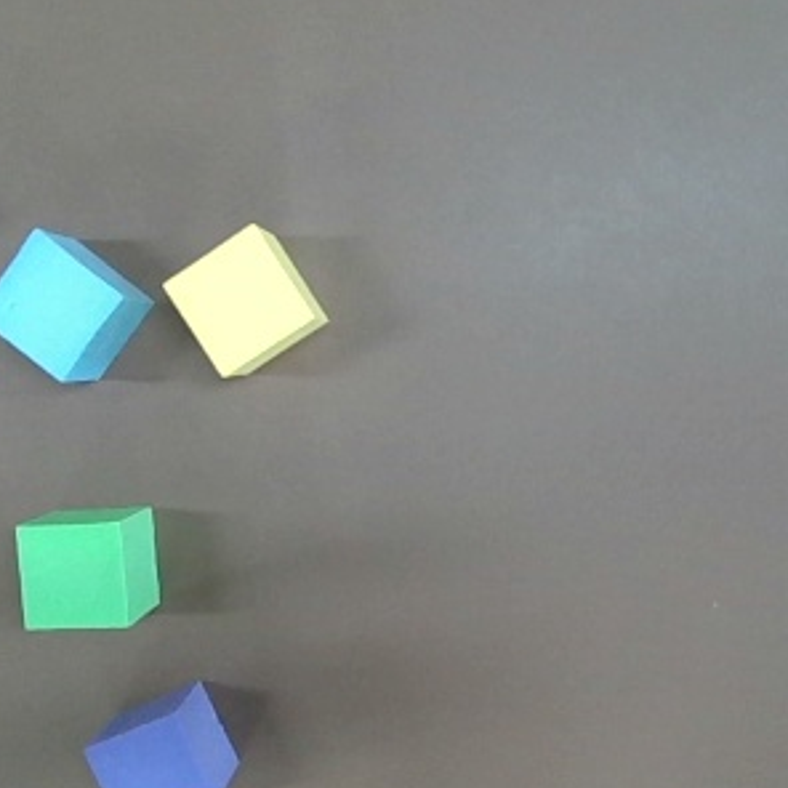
- Which way would a fan aimed from the green cube at (86, 560) at the small matte yellow foam cube at (246, 304) push the air, right or left as seen by the camera?
1. right
2. left
- 1.
- Turn this picture upside down. Is the small matte yellow foam cube at (246, 304) then on the right or left of the green cube at (86, 560)?
1. left
2. right
- 1.
